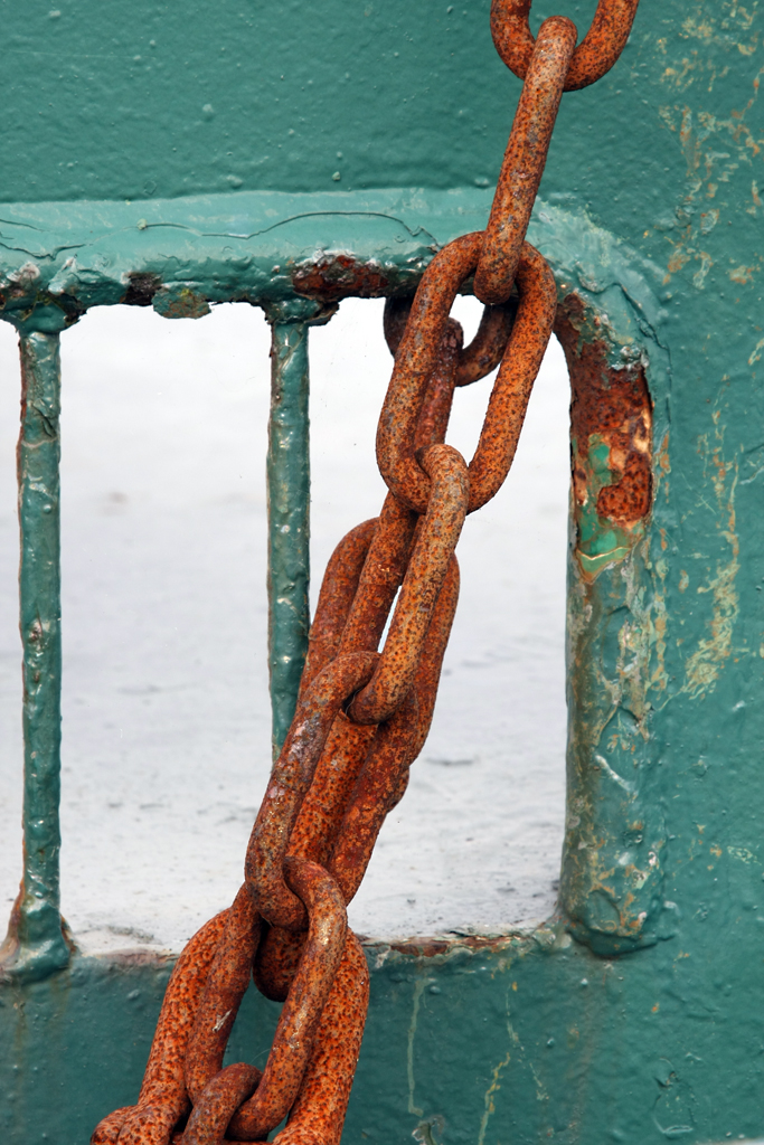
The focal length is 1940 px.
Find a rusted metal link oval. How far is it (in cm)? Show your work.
Position in the image: (525, 160)
Endpoints: (488, 300), (562, 16)
Size in the image = sqrt((562 - 488)**2 + (300 - 16)**2) = 293 px
Actual size ~ 8.9 cm
Depth = focal length * actual size / size in the image = 1940 * 8.9 / 293 = 58.9 cm
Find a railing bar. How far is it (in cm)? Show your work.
Position in the image: (39, 658)
Endpoints: (39, 332), (39, 973)
Size in the image = 973 - 332 = 641 px
Actual size ~ 23.6 cm
Depth = focal length * actual size / size in the image = 1940 * 23.6 / 641 = 71.4 cm
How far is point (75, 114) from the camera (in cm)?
68.0
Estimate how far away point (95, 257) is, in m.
0.68
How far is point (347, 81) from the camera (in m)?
0.69
